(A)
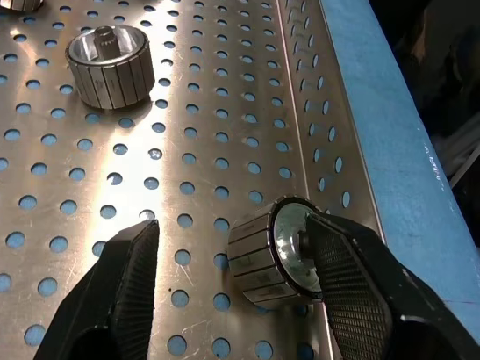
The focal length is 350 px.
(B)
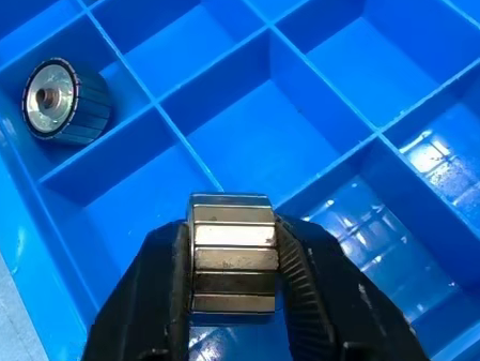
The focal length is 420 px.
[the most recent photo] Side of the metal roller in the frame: left.
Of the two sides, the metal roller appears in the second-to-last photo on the left.
